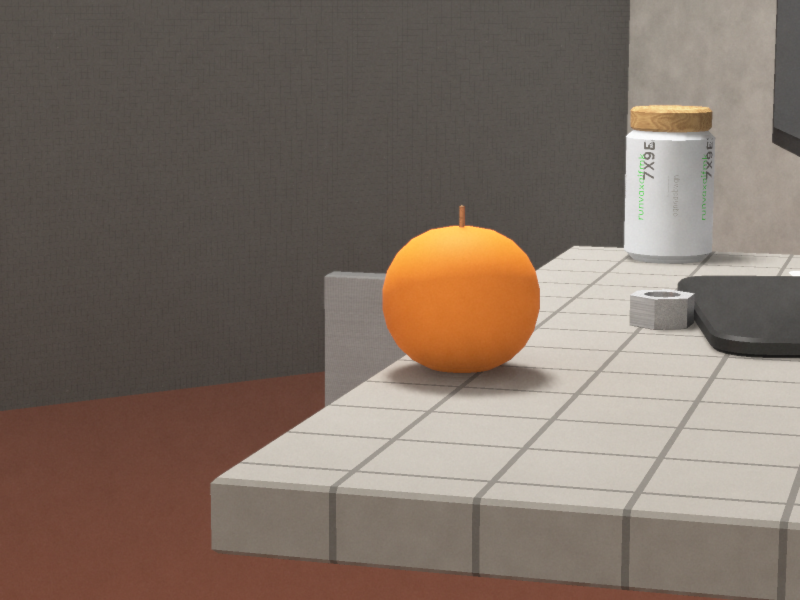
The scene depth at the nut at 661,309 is 1.03 meters.
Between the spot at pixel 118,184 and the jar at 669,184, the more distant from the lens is the spot at pixel 118,184.
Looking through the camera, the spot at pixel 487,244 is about 0.89 meters away.
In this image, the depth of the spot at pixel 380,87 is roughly 4.76 meters.
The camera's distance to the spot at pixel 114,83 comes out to 4.37 meters.
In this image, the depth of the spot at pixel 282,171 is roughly 4.64 meters.
